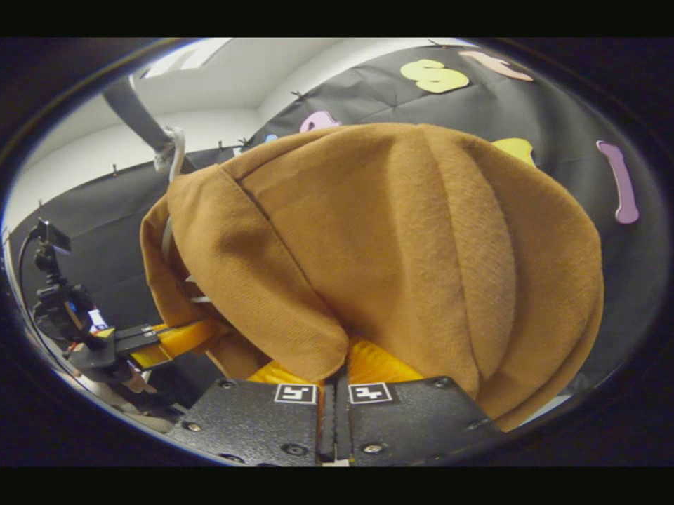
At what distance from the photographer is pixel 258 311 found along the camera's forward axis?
0.095 meters

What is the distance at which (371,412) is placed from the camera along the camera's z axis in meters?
0.050

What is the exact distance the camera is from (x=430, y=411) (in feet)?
0.150

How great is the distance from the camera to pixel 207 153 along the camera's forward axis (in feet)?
2.774

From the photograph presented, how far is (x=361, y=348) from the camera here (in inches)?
4.33

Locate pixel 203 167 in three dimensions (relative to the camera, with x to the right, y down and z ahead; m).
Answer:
(-0.671, -0.515, 0.818)

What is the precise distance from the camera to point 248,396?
5.6 cm

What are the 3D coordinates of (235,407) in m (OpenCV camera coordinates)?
(-0.037, 0.062, 0.047)

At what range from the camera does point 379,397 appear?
0.194ft

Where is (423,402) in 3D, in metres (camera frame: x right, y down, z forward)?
(0.032, 0.061, 0.052)

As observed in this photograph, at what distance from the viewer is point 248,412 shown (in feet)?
0.151

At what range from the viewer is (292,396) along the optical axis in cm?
6.0
